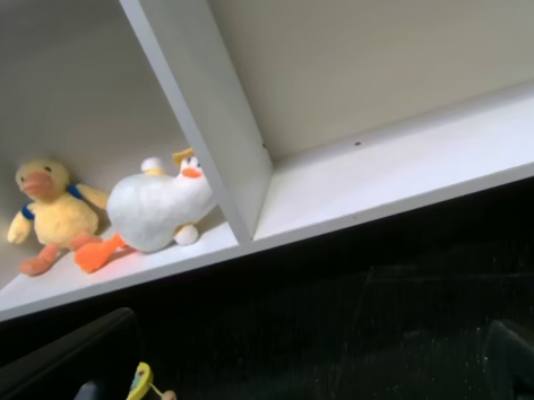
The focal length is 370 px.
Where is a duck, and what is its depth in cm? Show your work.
Location: (61, 215)
Edges: (50, 266), (64, 166)
Apparent span = sqrt((64 - 50)^2 + (266 - 166)^2) = 101 px
Actual span: about 11.7 cm
Depth = focal length * actual span / apparent span = 370 * 11.7 / 101 = 42.9 cm
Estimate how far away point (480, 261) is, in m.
0.312
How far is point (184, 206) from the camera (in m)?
0.325
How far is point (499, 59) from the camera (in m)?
0.410
